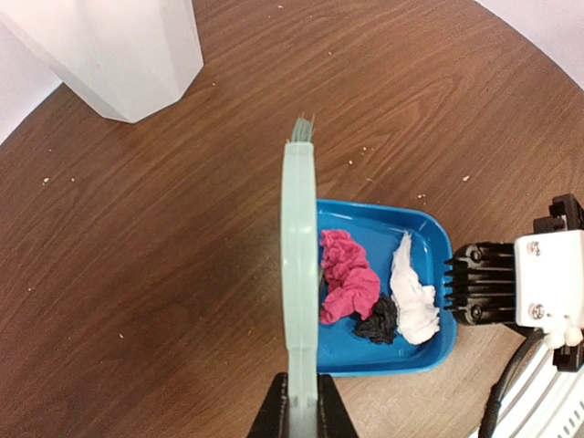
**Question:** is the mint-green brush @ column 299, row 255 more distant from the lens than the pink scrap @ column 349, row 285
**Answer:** No

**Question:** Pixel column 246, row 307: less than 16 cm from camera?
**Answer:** No

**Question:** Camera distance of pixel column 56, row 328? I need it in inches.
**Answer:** Around 9.8 in

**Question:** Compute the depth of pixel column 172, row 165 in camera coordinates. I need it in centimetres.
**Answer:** Around 30.0 cm

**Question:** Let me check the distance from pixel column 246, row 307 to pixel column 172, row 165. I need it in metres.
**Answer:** Around 0.167 m

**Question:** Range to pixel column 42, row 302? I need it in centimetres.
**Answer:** Around 25.8 cm

